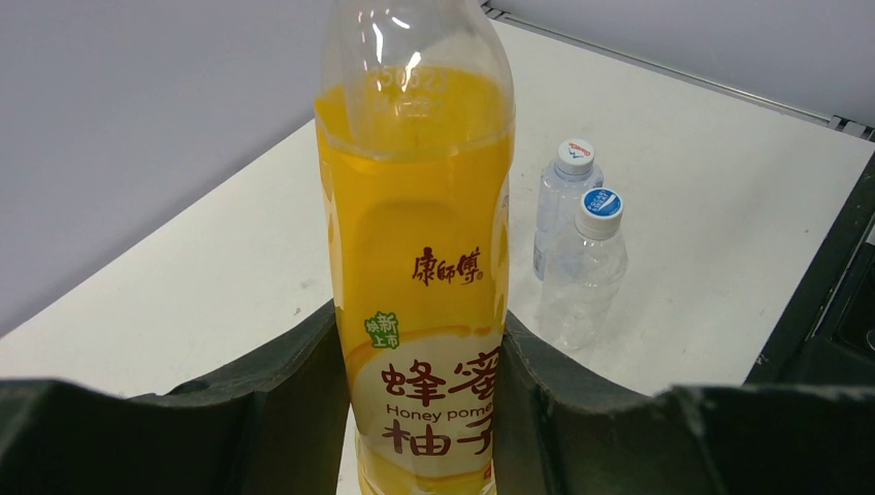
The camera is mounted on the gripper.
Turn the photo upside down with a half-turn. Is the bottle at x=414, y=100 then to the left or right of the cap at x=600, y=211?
Right
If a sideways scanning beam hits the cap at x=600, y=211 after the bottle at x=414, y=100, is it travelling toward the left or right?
Right
